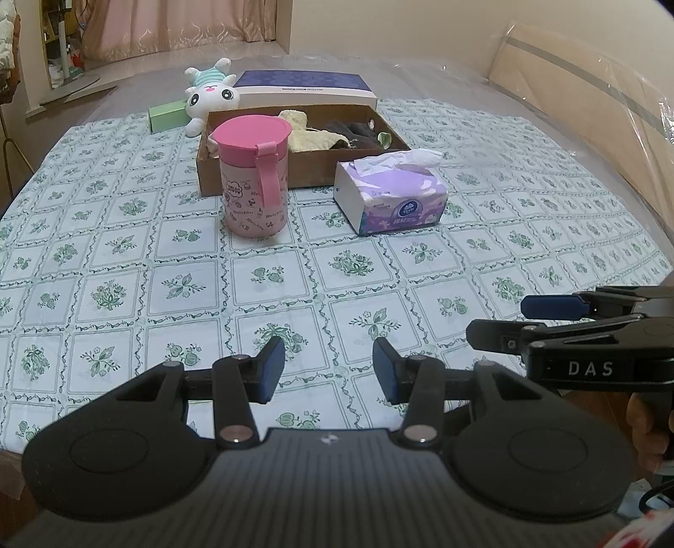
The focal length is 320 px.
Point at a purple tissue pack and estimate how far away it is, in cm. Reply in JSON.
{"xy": [396, 198], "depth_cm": 38.9}
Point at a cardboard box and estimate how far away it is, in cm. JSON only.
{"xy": [312, 168], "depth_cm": 45.8}
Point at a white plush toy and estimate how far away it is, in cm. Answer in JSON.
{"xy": [211, 92], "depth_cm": 56.9}
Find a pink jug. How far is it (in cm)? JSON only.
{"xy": [251, 143], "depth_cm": 31.1}
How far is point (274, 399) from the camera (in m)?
0.266
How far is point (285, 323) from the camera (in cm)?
32.0
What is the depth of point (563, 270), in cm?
41.3
